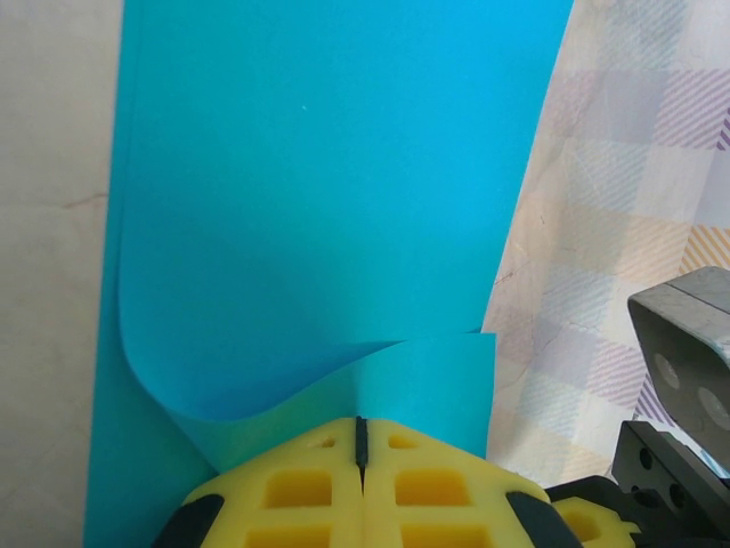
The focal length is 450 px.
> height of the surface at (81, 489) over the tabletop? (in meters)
Approx. 0.000 meters.
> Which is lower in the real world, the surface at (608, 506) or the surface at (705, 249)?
The surface at (705, 249).
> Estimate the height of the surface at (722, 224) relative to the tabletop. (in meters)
Approx. 0.024 meters.
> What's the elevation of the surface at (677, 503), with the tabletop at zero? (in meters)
Approx. 0.056 meters.
